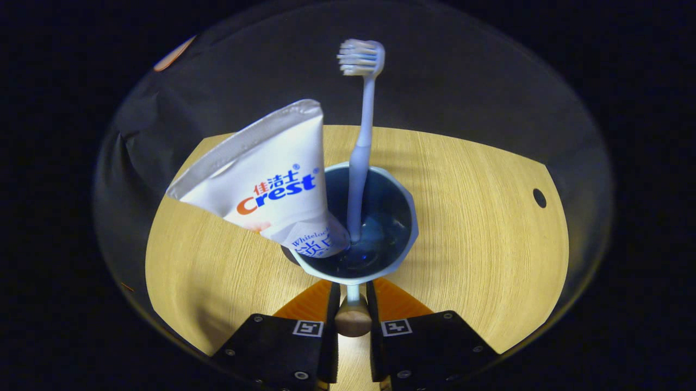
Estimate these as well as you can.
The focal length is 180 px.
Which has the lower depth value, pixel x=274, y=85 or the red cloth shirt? I don't see the red cloth shirt anywhere in the frame.
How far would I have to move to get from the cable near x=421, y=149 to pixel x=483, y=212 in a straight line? I can't see the cable here.
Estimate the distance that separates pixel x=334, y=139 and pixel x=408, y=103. 19.5 cm
